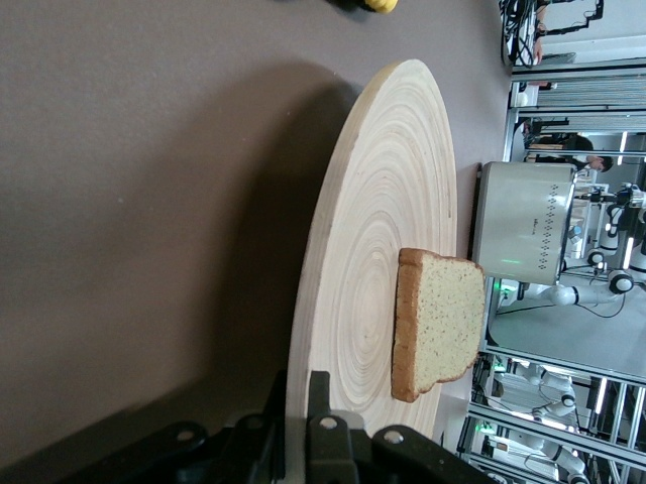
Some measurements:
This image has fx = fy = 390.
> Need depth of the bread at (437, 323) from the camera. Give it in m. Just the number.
0.323
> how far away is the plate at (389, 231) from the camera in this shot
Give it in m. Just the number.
0.272
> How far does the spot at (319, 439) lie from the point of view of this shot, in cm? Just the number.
10.9
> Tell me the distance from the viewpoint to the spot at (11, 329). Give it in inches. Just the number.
3.6
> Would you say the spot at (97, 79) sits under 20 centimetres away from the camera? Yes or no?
Yes
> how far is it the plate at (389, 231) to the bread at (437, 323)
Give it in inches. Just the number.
4.0
